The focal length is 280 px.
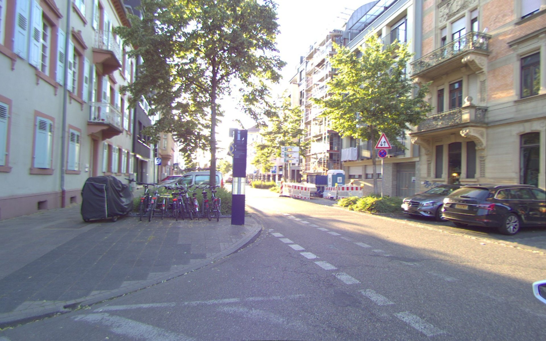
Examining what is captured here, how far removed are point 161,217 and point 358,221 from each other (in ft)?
21.8

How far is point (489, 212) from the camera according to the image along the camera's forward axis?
8370mm

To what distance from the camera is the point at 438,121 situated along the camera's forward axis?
16.7 m

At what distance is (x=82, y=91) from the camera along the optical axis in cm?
1276

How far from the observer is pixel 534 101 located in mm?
13007

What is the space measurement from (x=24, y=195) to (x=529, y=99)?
20649 millimetres

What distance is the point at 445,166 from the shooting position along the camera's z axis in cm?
1768

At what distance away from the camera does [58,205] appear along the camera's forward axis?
10.7 meters

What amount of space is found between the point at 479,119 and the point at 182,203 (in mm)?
15850

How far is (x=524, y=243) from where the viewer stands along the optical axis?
7.10m

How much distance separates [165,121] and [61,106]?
147 inches

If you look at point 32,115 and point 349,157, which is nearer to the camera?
point 32,115

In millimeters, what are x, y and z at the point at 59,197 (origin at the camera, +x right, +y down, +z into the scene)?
(-8279, 901, 10724)

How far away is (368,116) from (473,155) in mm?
6756

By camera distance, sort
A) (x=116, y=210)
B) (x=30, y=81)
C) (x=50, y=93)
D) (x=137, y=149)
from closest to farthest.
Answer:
(x=116, y=210) < (x=30, y=81) < (x=50, y=93) < (x=137, y=149)

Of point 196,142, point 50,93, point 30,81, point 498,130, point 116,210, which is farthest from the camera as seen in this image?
point 196,142

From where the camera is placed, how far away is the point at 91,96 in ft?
48.3

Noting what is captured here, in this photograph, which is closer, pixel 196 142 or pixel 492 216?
pixel 492 216

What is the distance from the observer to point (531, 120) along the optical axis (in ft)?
43.1

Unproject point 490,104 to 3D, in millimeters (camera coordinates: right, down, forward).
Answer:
(11439, -3455, 14858)

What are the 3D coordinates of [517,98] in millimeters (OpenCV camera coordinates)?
(11793, -3485, 13639)

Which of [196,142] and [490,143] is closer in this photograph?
[490,143]

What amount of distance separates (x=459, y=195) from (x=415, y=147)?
1171 centimetres
